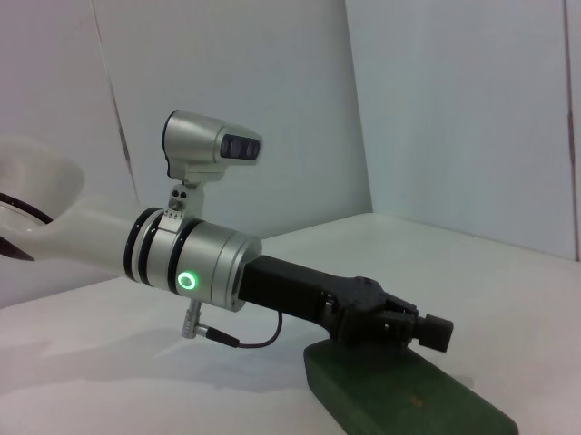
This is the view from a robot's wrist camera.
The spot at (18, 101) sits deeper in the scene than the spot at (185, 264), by 30.6 cm.
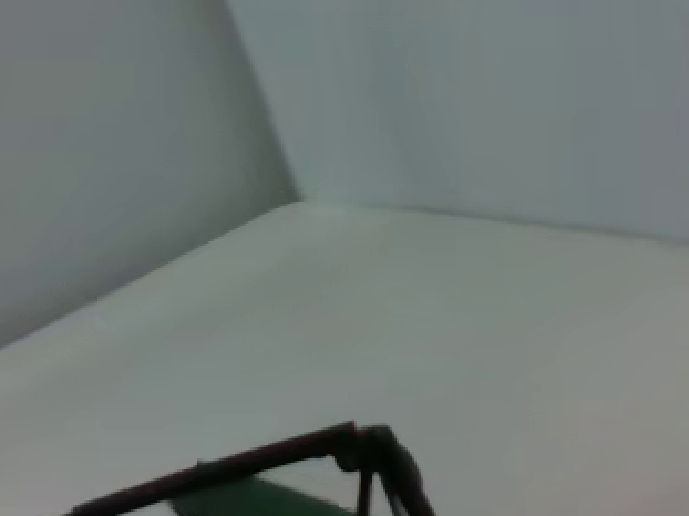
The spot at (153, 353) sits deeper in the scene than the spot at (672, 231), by 10.4 cm.
